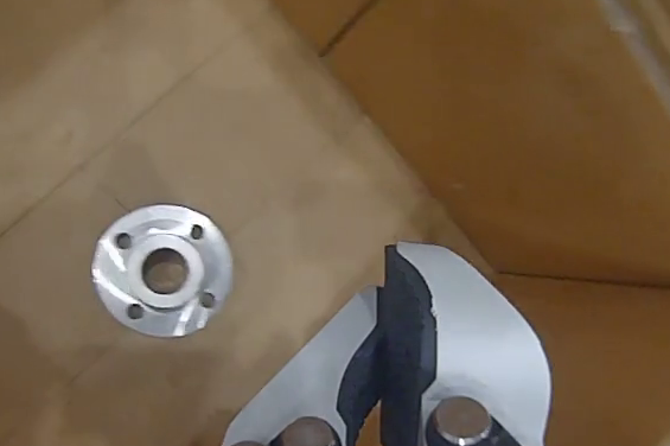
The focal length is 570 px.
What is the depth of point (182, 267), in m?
0.256
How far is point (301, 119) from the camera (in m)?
0.274
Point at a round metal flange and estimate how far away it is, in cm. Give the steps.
Location: (161, 266)
Edges: (161, 204), (161, 336)
Apparent size = 336 - 204 = 132 px
Actual size ≈ 5.9 cm
Distance = focal length * actual size / apparent size = 570 * 5.9 / 132 = 25.5 cm
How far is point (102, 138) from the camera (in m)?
0.241
